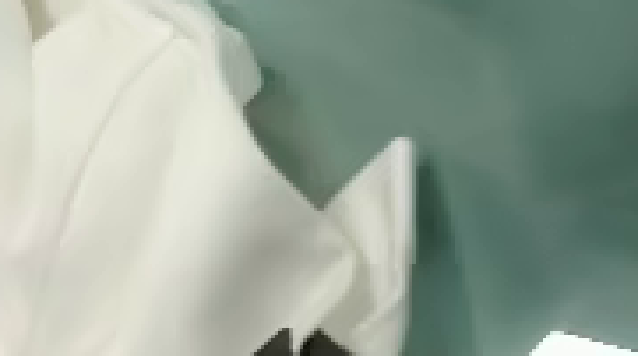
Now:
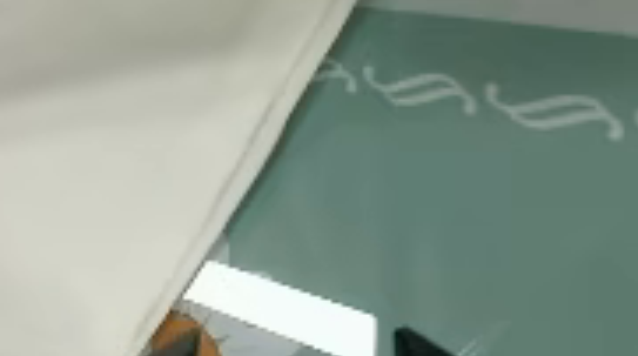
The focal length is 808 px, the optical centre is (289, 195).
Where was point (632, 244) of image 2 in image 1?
out of view
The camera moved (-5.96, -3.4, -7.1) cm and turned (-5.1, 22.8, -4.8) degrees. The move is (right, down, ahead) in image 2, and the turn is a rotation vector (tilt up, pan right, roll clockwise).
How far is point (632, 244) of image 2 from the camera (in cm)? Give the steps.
Match in image 1: out of view, so can't triangulate
Depth by eye: about 19.4 cm
